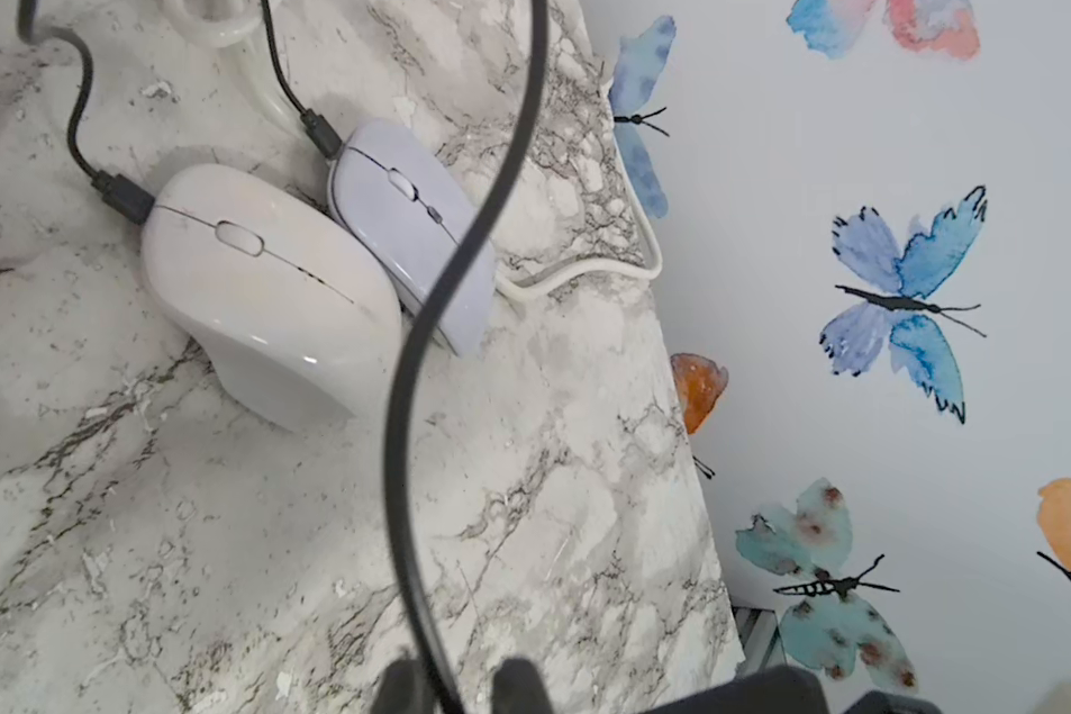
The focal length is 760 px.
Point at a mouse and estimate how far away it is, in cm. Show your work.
Position in the image: (265, 281)
Endpoints: (217, 376), (326, 217)
Span in the image = √((326 - 217)² + (376 - 217)²) = 193 px
Real span ≈ 6.2 cm
Distance from the camera = focal length · real span / span in the image = 760 · 6.2 / 193 = 24.4 cm
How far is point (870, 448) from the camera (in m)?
0.533
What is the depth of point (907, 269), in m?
0.500
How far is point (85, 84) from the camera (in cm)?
23.6
